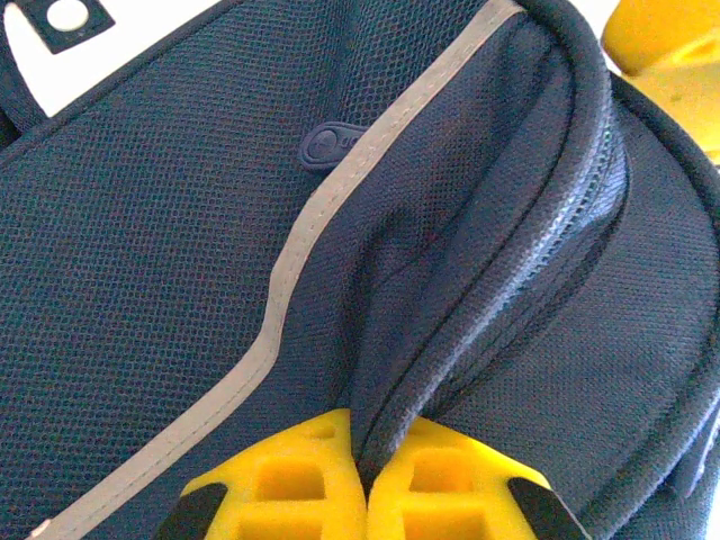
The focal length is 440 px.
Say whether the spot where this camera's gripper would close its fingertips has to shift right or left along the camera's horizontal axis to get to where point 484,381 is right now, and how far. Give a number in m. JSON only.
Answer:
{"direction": "right", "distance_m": 0.026}

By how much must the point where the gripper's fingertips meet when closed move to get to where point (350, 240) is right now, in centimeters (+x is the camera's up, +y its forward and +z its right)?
(4.2, 1.9, -0.4)

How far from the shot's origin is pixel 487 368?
9.7 cm

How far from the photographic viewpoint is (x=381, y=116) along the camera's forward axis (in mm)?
118

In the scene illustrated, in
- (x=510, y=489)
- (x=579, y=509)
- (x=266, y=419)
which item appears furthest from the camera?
(x=266, y=419)

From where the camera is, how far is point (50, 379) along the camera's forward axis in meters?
0.12

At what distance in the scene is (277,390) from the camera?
0.391 ft

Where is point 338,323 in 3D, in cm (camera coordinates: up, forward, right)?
(-1.4, 11.1, -0.6)

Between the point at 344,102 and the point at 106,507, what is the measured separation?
0.13 metres

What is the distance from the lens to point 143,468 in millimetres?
117

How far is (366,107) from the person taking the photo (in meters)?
0.12

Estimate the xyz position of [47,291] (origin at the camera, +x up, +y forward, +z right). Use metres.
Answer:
(-0.007, 0.129, -0.092)

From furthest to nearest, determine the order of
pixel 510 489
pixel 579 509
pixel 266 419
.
pixel 266 419 > pixel 579 509 > pixel 510 489

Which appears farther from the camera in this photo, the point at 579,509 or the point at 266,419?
the point at 266,419

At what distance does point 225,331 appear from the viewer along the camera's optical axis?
0.13m

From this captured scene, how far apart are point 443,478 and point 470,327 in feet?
0.08

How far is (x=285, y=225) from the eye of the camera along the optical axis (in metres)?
0.13

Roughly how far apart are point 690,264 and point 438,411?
0.07 metres

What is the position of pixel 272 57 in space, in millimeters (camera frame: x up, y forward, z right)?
(69, 144, -29)

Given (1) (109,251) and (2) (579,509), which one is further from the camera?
(1) (109,251)

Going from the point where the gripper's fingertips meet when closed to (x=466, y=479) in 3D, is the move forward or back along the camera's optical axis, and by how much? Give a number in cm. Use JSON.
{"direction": "back", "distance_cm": 2.6}

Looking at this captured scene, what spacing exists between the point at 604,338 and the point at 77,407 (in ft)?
0.45

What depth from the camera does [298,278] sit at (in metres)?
0.12

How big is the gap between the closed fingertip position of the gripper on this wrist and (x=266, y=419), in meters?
0.04

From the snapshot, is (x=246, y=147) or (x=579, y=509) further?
(x=246, y=147)

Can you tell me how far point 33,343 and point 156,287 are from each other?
37 millimetres

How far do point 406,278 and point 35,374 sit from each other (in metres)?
0.11
